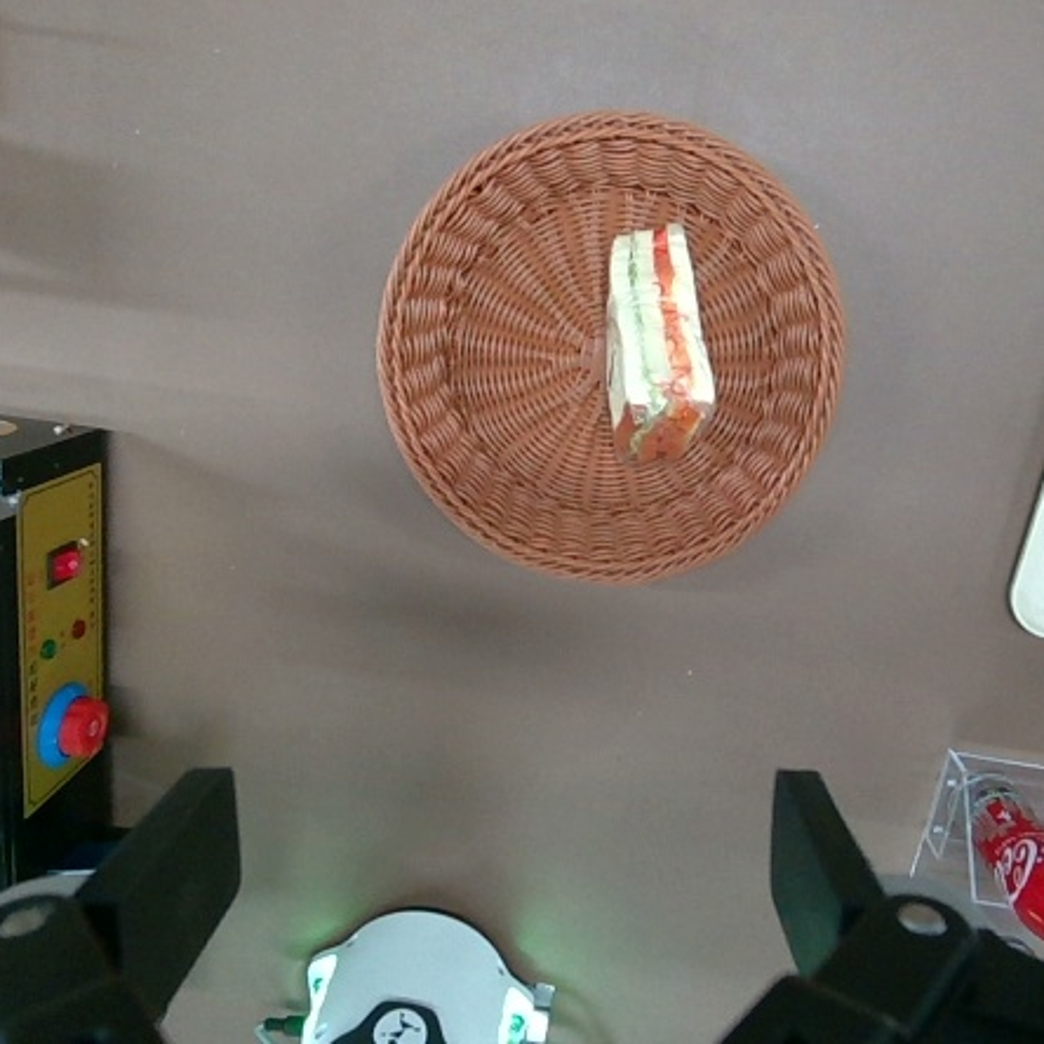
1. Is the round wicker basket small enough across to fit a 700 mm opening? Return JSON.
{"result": true}
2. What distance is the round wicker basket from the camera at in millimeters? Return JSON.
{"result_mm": 634}
